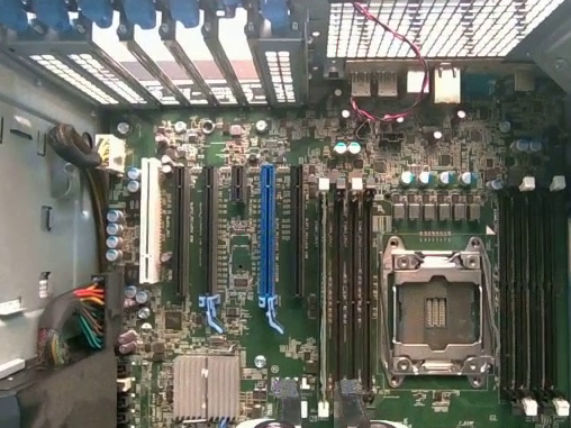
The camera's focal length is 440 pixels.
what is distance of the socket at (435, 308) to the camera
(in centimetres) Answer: 30.1 cm
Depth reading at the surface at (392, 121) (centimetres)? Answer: 31.1 cm
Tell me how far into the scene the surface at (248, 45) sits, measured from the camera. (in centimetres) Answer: 21.7 cm
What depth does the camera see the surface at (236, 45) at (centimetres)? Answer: 22.0 cm
